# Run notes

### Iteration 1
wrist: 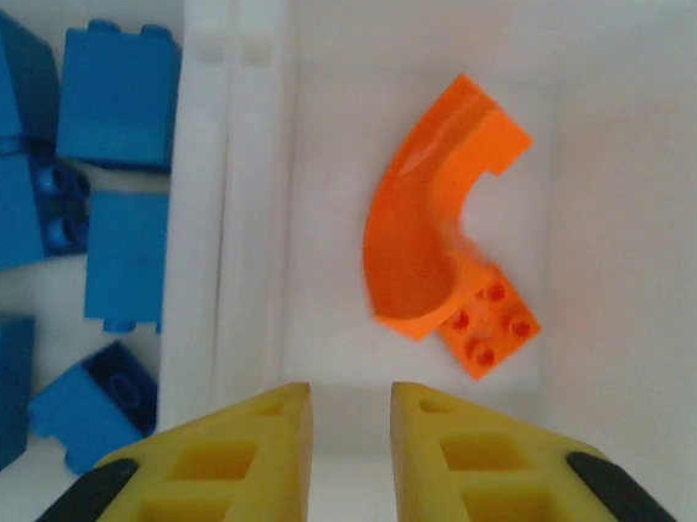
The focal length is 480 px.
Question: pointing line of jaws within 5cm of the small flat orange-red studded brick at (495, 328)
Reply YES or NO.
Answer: NO.


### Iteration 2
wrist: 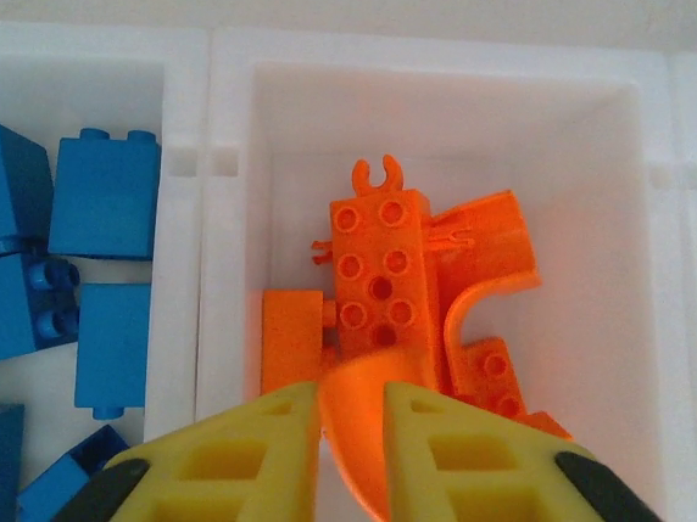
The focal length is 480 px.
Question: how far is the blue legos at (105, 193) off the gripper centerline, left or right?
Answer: Left 7.9cm.

